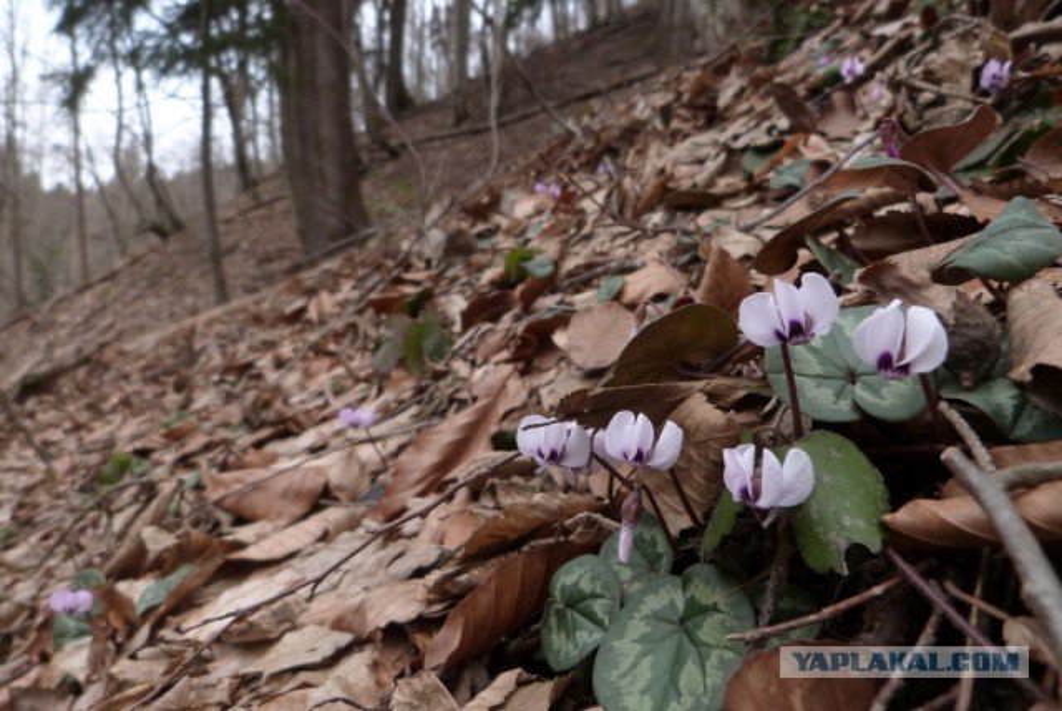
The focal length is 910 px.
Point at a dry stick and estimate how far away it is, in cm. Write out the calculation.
Location: (316, 578)
Endpoints: (136, 705), (518, 452)
Size in pixels = √((518 - 136)² + (705 - 452)²) = 458 px
Real size ≈ 14.0 cm
Distance = focal length · real size / size in pixels = 910 · 14.0 / 458 = 27.8 cm
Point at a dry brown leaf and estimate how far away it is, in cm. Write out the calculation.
Location: (500, 603)
Endpoints: (425, 666), (569, 542)
Size in pixels = √((569 - 425)² + (666 - 542)²) = 190 px
Real size ≈ 5.2 cm
Distance = focal length · real size / size in pixels = 910 · 5.2 / 190 = 24.9 cm
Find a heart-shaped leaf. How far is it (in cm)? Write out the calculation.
Location: (843, 379)
Endpoints: (767, 351), (925, 407)
Size in pixels = √((925 - 767)² + (407 - 351)²) = 168 px
Real size ≈ 4.0 cm
Distance = focal length · real size / size in pixels = 910 · 4.0 / 168 = 21.7 cm
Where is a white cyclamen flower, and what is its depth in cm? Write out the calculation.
Location: (901, 341)
Endpoints: (852, 339), (946, 343)
Size in pixels = √((946 - 852)² + (343 - 339)²) = 94 px
Real size ≈ 1.9 cm
Distance = focal length · real size / size in pixels = 910 · 1.9 / 94 = 18.4 cm
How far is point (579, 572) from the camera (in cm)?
23.8
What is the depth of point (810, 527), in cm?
19.2
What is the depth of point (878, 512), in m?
0.191
